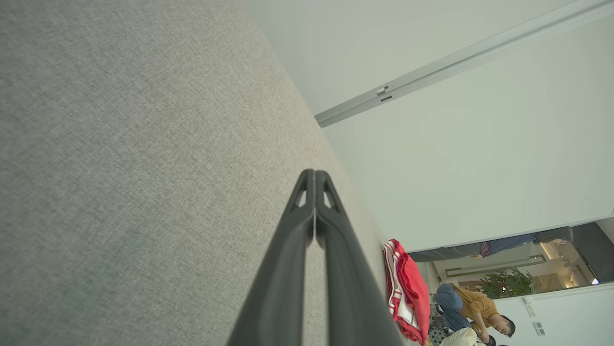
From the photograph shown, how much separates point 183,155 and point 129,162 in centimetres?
3.5

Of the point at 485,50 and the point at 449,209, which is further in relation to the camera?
the point at 449,209

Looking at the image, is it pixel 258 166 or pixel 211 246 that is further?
pixel 258 166

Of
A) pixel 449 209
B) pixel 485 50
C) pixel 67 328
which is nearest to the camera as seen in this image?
pixel 67 328

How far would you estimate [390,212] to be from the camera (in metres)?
1.079

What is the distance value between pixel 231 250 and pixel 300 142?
18.9cm

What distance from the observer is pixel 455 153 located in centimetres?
83.4

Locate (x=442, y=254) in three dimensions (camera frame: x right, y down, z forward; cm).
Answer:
(74.6, 48.9, 125.9)

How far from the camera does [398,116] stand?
0.760 metres

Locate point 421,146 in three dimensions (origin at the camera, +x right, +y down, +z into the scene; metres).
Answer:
(0.410, -0.063, 0.827)

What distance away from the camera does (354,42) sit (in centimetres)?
62.3

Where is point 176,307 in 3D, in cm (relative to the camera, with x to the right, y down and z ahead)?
(-7.8, 8.6, 13.7)

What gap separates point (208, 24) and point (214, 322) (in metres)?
0.264

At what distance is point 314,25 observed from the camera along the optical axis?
0.604 meters

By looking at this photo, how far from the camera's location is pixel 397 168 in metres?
0.902

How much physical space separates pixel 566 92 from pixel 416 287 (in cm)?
73.0

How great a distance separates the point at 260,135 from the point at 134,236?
0.150 metres

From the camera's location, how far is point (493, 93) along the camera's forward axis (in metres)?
0.681

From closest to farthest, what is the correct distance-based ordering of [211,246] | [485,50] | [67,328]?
[67,328] → [211,246] → [485,50]

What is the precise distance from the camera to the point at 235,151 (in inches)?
8.32

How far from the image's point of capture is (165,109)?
164mm

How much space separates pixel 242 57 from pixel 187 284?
0.771 ft

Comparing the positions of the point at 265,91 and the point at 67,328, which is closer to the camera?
the point at 67,328
